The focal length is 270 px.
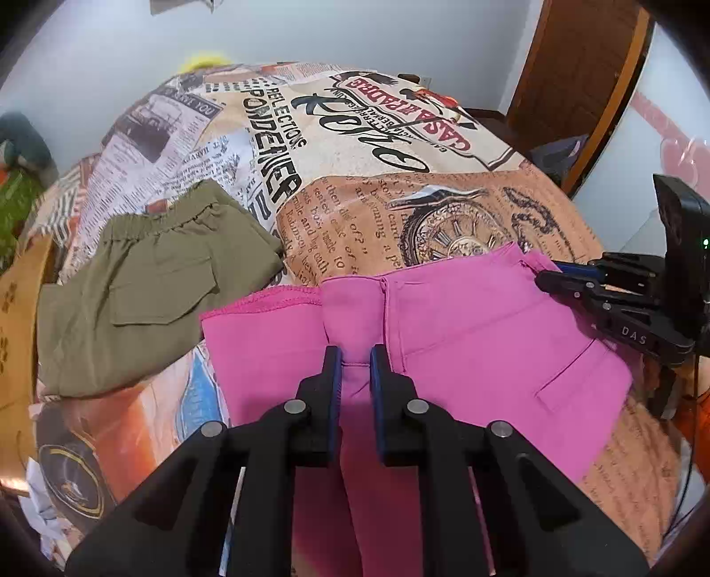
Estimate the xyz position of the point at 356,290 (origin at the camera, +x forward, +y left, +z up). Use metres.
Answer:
(0.142, 0.000, -0.002)

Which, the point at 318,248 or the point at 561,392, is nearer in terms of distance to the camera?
the point at 561,392

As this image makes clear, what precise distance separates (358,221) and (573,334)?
192 millimetres

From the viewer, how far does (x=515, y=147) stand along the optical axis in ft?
4.997

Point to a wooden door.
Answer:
[577, 76]

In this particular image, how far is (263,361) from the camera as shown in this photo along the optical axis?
0.121 m

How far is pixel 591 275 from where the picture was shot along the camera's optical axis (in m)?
0.157

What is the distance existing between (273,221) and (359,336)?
0.183m

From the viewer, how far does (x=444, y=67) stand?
1.260 metres

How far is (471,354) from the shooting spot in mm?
135

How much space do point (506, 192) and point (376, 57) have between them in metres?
1.394

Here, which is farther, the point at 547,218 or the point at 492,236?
the point at 547,218

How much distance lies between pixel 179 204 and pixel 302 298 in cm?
24.7

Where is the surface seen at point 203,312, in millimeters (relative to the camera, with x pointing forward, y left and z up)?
(219, 139, -23)

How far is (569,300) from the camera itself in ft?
0.568

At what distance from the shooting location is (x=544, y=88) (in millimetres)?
1210

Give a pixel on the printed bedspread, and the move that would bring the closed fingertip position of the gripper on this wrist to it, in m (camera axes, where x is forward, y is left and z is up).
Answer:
(399,199), offset (0.094, -0.037, 0.110)

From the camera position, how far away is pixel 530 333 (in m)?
0.151

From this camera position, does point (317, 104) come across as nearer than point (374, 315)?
No
